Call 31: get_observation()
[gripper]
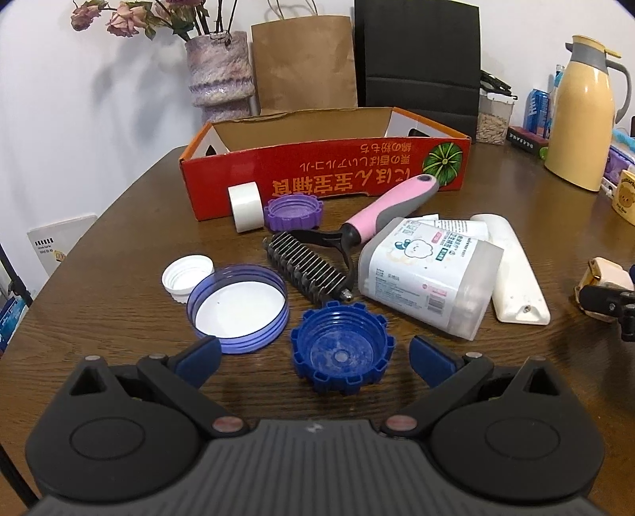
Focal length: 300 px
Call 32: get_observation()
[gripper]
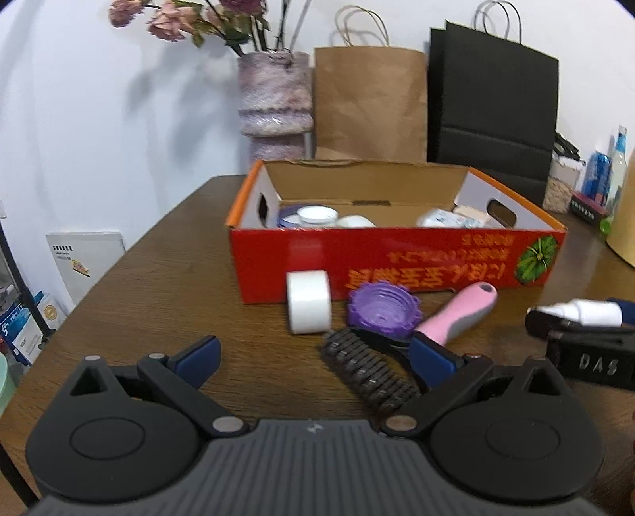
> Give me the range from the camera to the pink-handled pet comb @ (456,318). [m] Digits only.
0.198
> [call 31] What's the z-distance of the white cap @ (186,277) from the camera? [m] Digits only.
0.202
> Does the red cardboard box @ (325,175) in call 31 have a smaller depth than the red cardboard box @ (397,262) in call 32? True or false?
false
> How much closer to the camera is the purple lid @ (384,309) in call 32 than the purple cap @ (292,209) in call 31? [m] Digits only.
0.056
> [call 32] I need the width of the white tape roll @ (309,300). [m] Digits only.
0.028
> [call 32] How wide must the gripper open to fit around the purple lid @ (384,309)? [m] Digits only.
0.056
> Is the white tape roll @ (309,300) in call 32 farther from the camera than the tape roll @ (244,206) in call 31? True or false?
false
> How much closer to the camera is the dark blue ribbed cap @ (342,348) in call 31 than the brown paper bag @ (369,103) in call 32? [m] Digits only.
0.299
